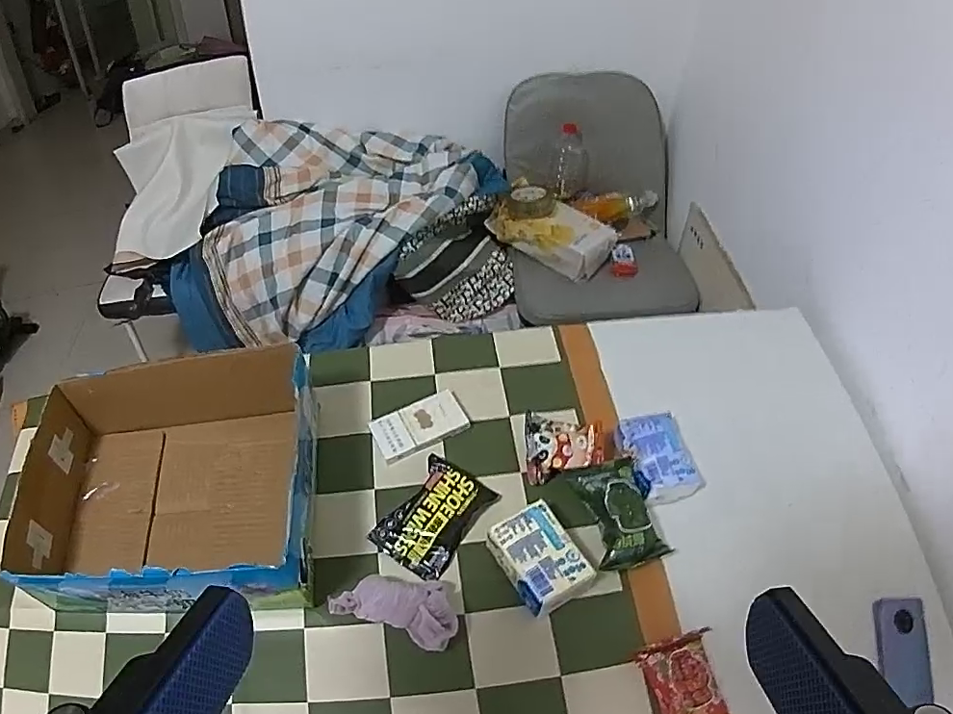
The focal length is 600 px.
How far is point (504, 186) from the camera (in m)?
1.247
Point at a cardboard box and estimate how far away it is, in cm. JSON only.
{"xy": [52, 442], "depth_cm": 54.8}
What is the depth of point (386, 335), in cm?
124.0
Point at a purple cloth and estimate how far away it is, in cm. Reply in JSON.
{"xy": [404, 608], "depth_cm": 50.5}
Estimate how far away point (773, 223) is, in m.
0.911
